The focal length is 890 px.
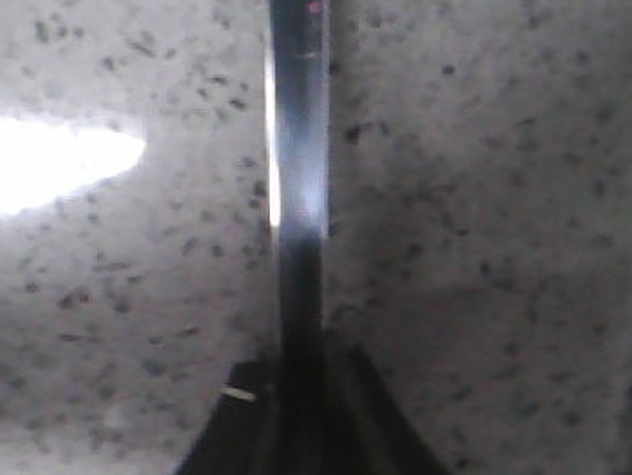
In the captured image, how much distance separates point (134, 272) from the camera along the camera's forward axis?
119 mm

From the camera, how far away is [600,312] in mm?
126

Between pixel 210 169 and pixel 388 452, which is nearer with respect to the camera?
pixel 388 452

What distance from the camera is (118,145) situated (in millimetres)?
114

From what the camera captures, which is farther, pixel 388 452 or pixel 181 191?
pixel 181 191

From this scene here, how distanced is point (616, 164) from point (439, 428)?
0.146 feet

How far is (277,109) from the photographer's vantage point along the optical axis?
11.3 cm

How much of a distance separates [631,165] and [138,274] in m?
0.067

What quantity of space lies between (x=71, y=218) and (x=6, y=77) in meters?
0.020

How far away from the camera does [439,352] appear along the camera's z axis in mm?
126

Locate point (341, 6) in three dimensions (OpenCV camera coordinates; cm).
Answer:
(0.3, -2.9, 11.1)

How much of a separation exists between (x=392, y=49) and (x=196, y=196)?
32 mm

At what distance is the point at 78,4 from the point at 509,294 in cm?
6.9

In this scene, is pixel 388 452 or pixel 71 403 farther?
pixel 71 403

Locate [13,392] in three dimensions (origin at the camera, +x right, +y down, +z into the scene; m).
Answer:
(-0.041, 0.021, 0.123)

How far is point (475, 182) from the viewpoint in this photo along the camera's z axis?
11.9cm

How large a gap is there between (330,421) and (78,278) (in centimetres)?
3.9

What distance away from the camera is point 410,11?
11.2 cm

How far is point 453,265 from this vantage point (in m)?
0.123

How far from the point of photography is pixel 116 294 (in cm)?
12.0

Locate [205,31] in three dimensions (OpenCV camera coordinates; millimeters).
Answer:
(-14, -26, 110)
